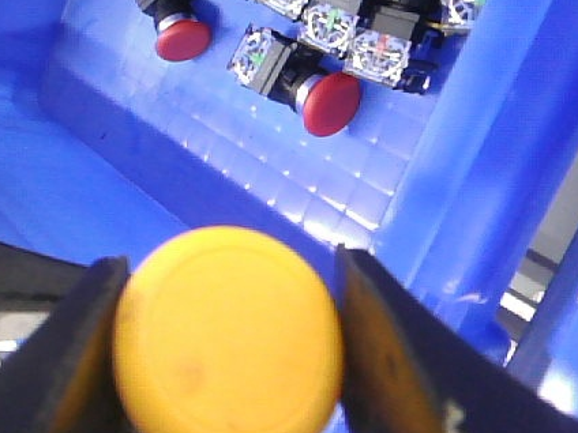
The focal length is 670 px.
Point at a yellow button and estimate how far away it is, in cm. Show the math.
Pixel: (228, 334)
Opposite edges: (113, 345), (341, 345)
Size in the image = 341 − 113 = 228 px
Real size ≈ 3.5 cm
Distance from the camera = focal length × real size ÷ size in the image = 670 × 3.5 ÷ 228 = 10.3 cm
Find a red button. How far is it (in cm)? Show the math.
Pixel: (330, 105)
Opposite edges: (316, 135), (346, 74)
Size in the image = √((346 − 316)² + (135 − 74)²) = 68 px
Real size ≈ 3.7 cm
Distance from the camera = focal length × real size ÷ size in the image = 670 × 3.7 ÷ 68 = 36.5 cm
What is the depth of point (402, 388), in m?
0.08
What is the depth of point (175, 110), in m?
0.46
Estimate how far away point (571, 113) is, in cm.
20.2
